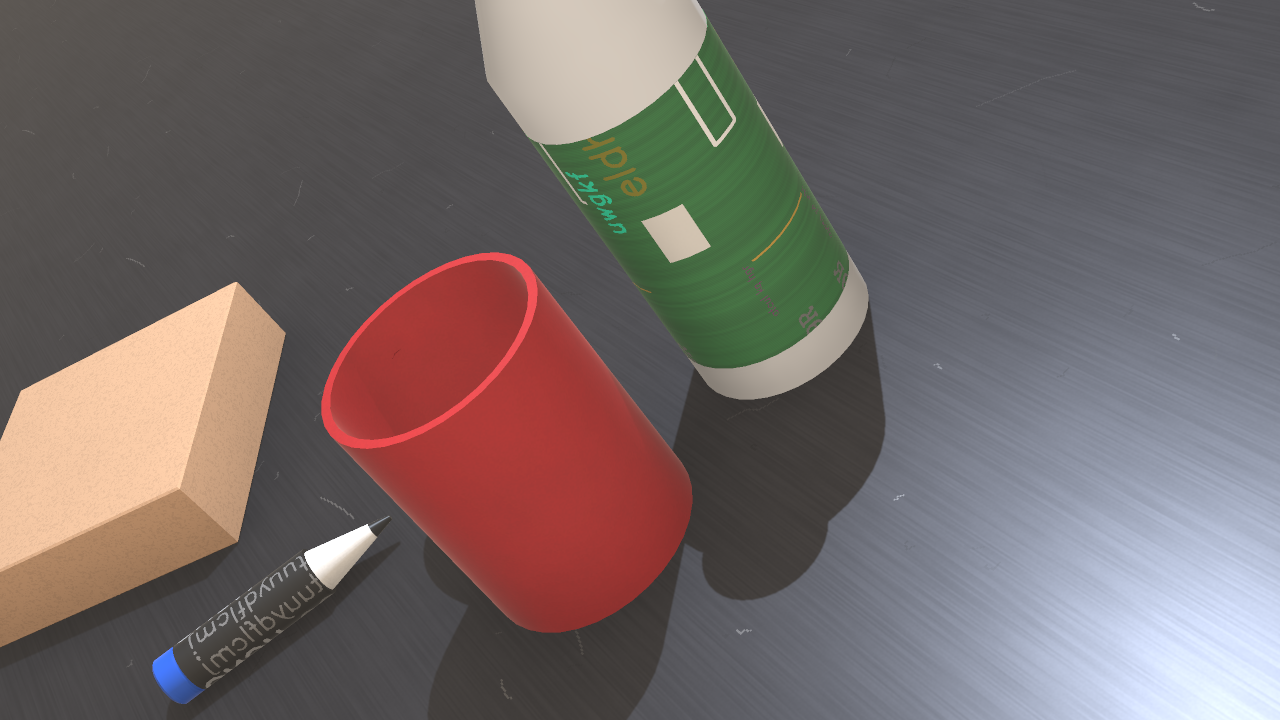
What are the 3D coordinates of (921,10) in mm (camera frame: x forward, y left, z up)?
(586, -107, 132)

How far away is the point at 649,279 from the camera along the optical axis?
456 mm

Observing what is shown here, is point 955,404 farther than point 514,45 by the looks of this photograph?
Yes

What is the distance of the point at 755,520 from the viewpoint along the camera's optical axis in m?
0.45

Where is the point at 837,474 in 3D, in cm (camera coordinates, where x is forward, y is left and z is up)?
(44.3, -5.7, -3.3)

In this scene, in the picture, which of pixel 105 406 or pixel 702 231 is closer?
pixel 702 231

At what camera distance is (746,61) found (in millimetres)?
627

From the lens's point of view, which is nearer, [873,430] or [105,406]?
[873,430]

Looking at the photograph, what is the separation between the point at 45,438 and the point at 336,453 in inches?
5.61

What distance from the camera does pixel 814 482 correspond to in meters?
0.45

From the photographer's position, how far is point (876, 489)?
43.1 centimetres

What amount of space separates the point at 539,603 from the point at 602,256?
17.5 centimetres

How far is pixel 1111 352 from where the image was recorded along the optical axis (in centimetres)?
42.1

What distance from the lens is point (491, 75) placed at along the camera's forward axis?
422 mm

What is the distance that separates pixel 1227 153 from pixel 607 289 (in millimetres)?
219

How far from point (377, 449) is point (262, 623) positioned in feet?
0.45

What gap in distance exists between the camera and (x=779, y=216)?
448mm
